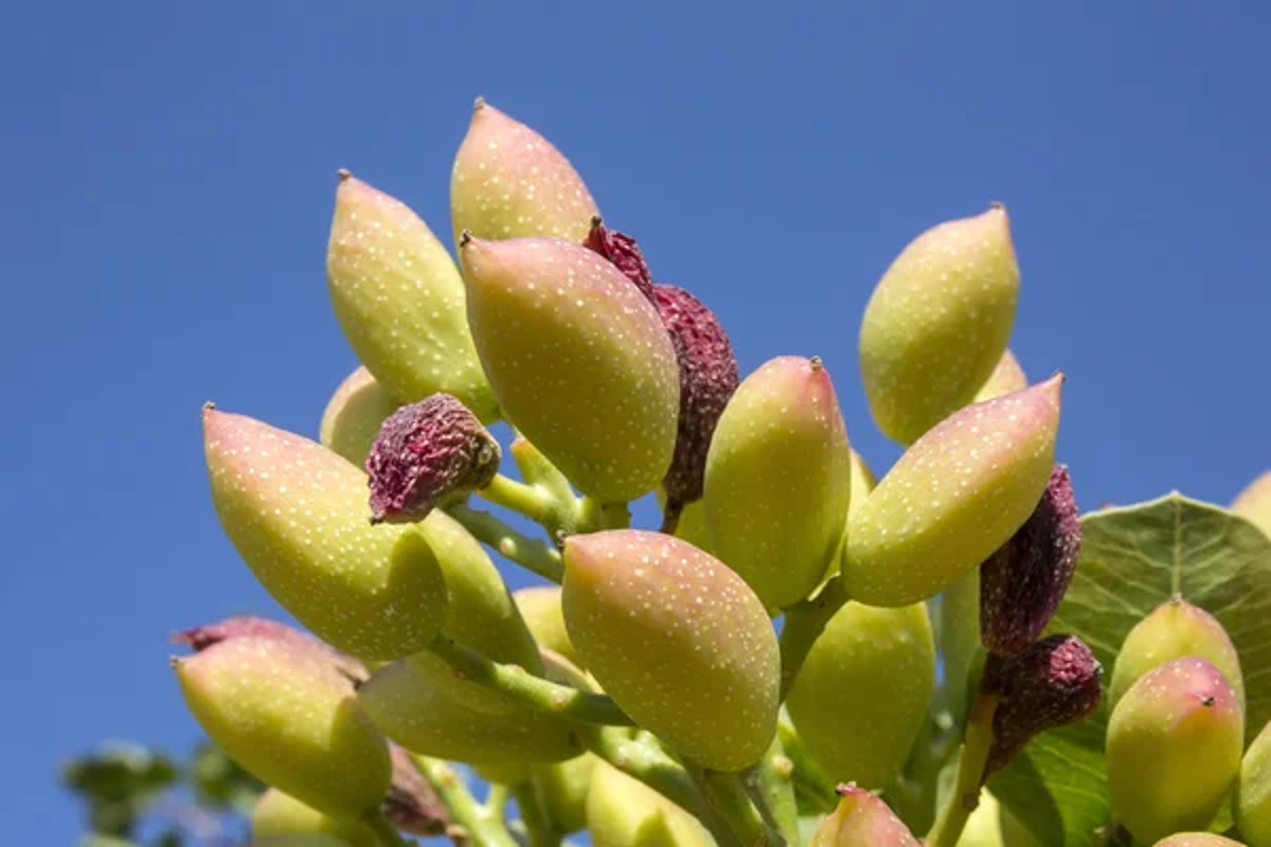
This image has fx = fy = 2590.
Input: How far off is the spot at (399, 723) from the green pistachio nut @ (577, 361)? Answer in cm.
Output: 4.4 centimeters
Input: what depth is the spot at (1026, 572) at
Answer in cm.
Output: 20.8 centimeters
Input: distance from camera to the green pistachio nut @ (577, 361)? Answer in cm.
Output: 19.7 centimeters
Input: Say the depth of the spot at (462, 435). Answer in cm.
Output: 20.3 centimeters
Input: How far is the spot at (399, 723) from where the picture was taken? Answer in cm.
Output: 22.4 centimeters
Input: Looking at this photo, what's the depth of the spot at (405, 712)? Answer in cm.
Output: 22.3 centimeters
Input: Measure the spot at (1026, 572) to the spot at (462, 435), straight line. Answer in cm.
Output: 4.7 centimeters
